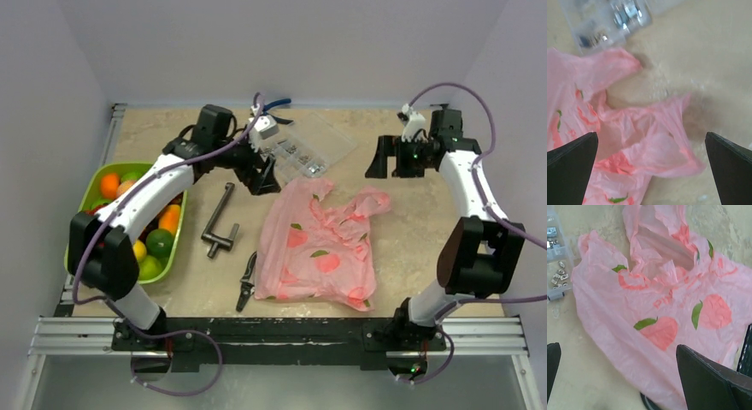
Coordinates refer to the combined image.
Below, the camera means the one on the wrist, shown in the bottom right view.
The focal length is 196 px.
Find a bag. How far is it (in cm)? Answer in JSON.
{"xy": [668, 309], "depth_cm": 31.7}
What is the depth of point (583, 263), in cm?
26.8
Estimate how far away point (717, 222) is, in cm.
45.5
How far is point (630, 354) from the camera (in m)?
0.29
